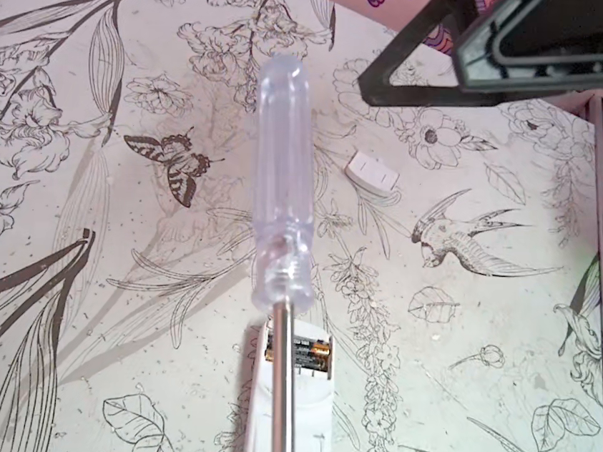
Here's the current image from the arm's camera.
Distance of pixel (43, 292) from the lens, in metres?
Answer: around 0.328 metres
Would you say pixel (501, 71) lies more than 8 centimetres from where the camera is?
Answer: yes
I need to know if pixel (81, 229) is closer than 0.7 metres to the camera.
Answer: yes
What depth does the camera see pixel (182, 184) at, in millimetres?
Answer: around 419 millimetres
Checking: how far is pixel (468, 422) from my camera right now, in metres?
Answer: around 0.352 metres
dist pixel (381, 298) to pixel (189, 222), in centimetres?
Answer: around 16.9 centimetres
